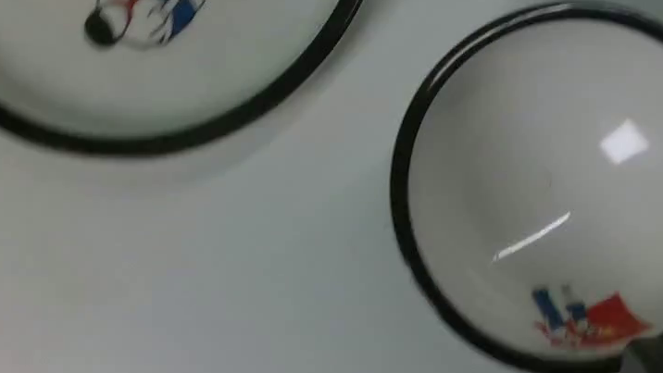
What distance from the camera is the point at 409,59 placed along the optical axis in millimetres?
326

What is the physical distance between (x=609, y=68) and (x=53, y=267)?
0.717 feet

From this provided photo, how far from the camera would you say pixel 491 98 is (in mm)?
296

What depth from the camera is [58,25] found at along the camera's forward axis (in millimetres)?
325

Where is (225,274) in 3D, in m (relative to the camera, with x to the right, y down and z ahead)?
(-0.040, 0.034, 0.321)

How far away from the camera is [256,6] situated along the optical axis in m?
0.322

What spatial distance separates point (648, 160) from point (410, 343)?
110mm

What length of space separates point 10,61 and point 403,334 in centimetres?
18.0

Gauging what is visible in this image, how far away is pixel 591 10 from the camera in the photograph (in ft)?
0.873

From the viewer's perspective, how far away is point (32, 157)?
0.331 meters

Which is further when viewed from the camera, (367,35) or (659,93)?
(367,35)

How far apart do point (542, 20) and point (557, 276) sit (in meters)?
0.091

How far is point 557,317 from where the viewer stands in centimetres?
27.6

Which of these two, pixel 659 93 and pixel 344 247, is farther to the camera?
pixel 344 247

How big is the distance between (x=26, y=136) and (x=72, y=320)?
0.236 ft

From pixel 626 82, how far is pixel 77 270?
21.4cm

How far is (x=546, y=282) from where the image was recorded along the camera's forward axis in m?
0.293

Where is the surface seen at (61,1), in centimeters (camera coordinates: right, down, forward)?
(-10.3, -7.1, 32.6)

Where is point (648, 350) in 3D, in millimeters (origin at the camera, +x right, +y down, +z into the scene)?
(42, 22, 109)

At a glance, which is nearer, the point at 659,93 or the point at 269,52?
the point at 659,93

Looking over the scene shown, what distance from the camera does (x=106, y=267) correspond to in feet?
1.066
